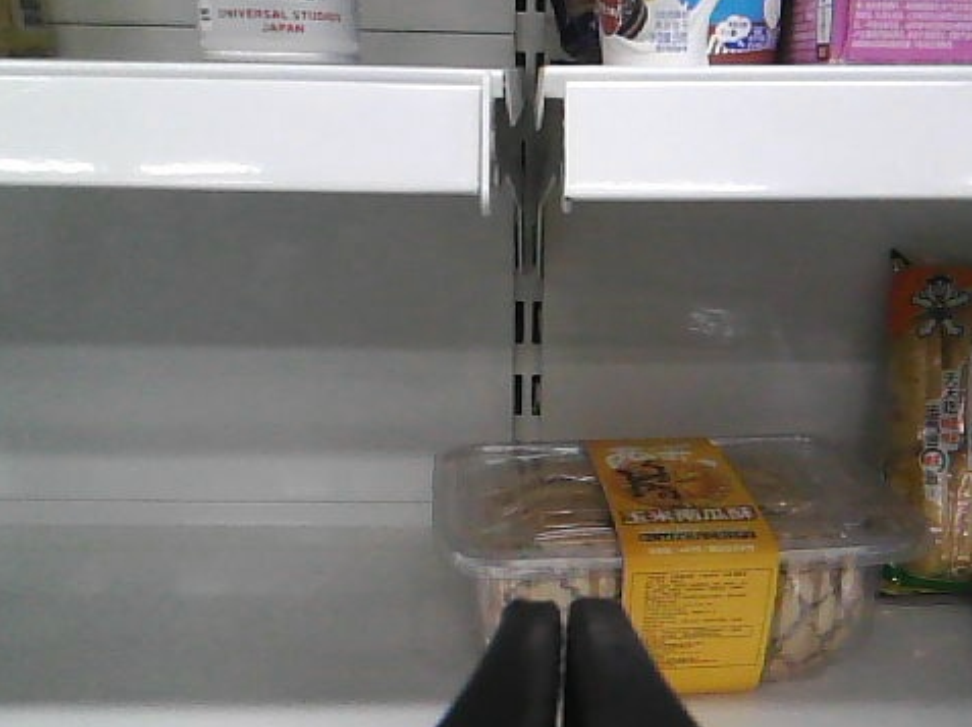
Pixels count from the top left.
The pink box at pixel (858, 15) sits 275 mm from the gripper's fingertips.
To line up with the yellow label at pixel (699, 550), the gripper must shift right.
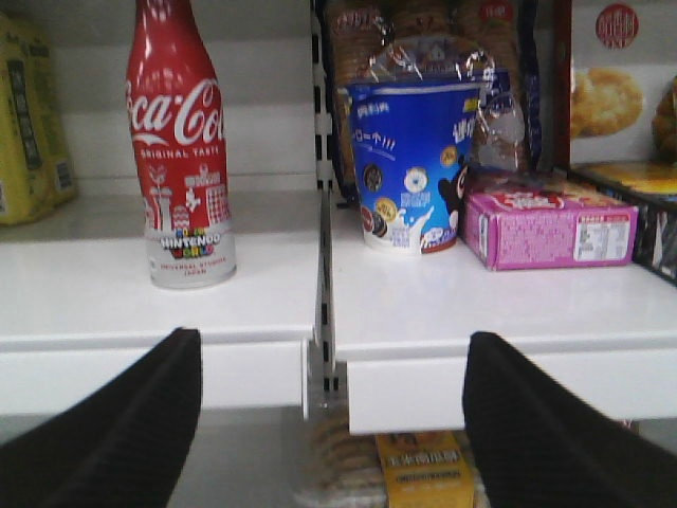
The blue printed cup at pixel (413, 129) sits 229 mm from the gripper's fingertips.
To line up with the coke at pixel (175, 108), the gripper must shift left.
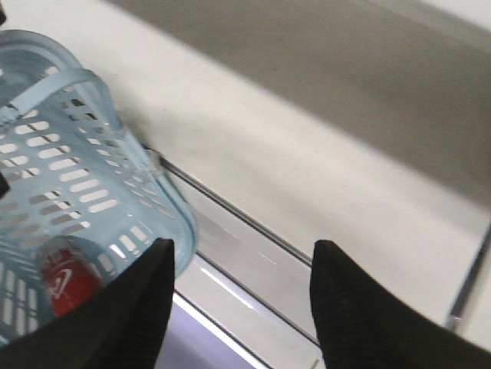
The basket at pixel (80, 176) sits 339 mm from the gripper's fingertips.
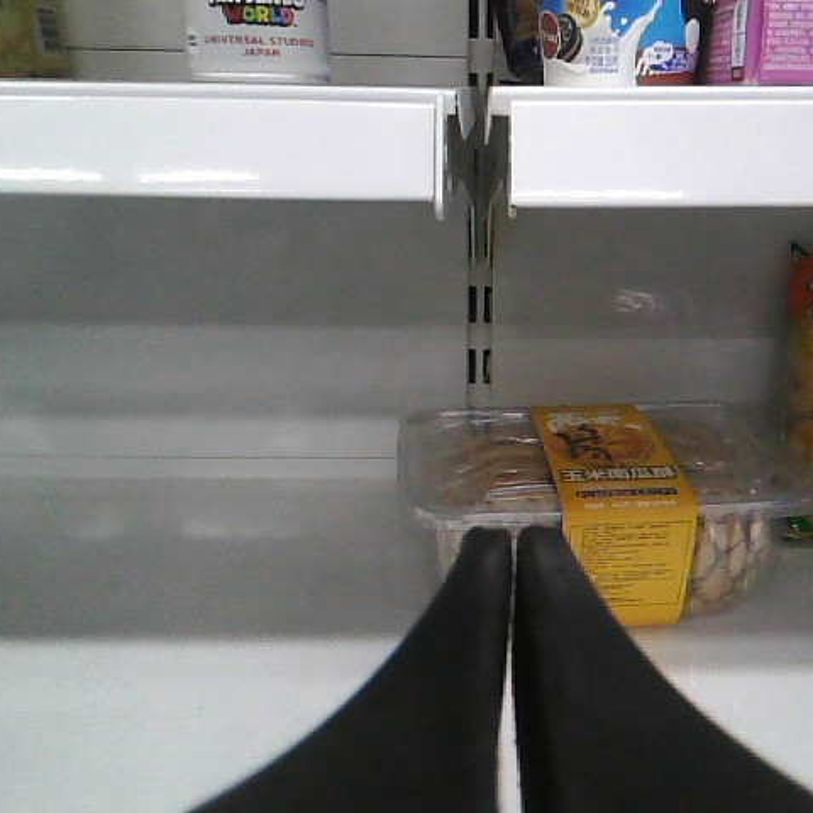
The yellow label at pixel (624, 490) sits 336 mm from the gripper's fingertips.
